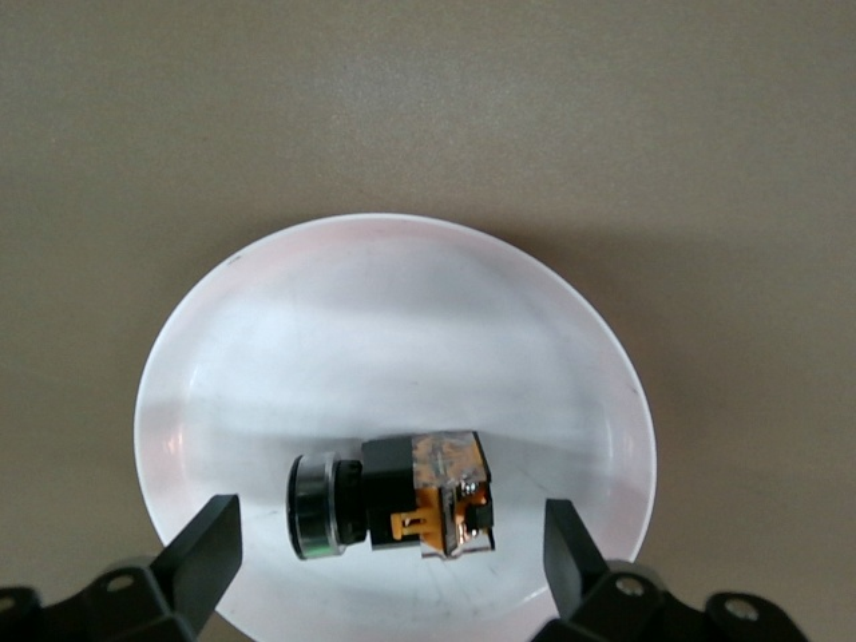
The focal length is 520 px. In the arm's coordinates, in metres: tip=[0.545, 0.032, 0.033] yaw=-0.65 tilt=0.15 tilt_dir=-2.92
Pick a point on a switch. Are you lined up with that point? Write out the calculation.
Switch: pixel (388, 507)
Where the gripper would land: (397, 510)
Offset right in the image ≈ -0.003 m
Offset up in the image ≈ 0.000 m
Image right, in the arm's axes = (cos(yaw), sin(yaw)) = (cos(-0.65), sin(-0.65)) = (0.796, -0.605)
Image up, in the arm's axes = (-sin(yaw), cos(yaw)) = (0.605, 0.796)
Move = offset right × image right + offset up × image up = -0.003 × (0.796, -0.605) + 0.000 × (0.605, 0.796) = (-0.002, 0.002) m
New position = tip + move = (0.545, 0.032) + (-0.002, 0.002) = (0.543, 0.034) m
Distance to move = √((-0.002)² + 0.002²) = 0.003 m
Lined up (within 0.02 m)? 0.003 < 0.02, so yes
